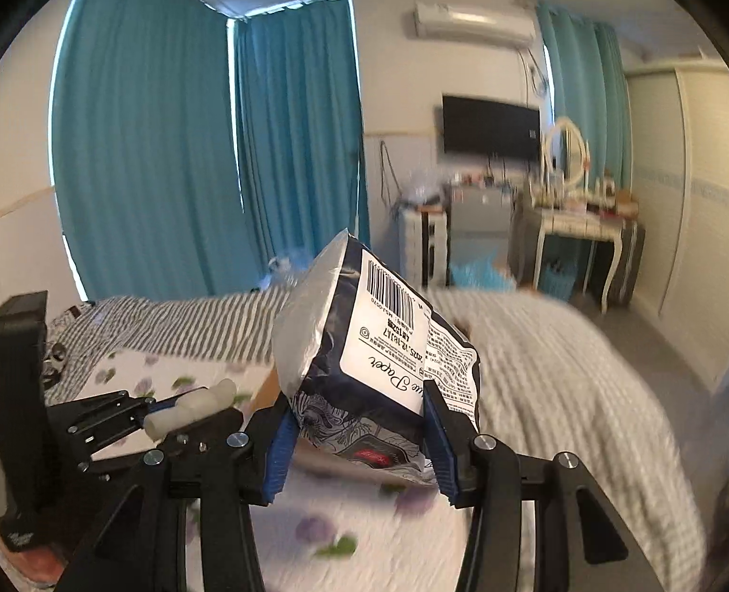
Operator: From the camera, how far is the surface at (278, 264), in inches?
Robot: 64.1
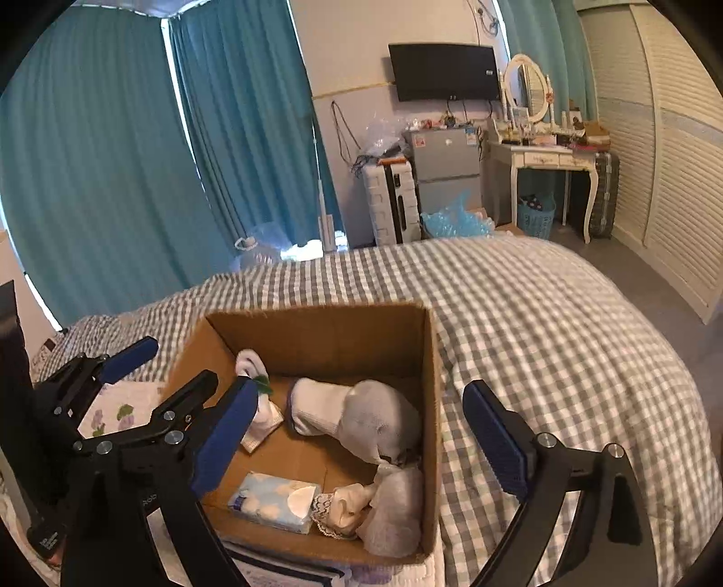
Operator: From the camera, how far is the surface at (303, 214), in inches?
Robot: 77.4
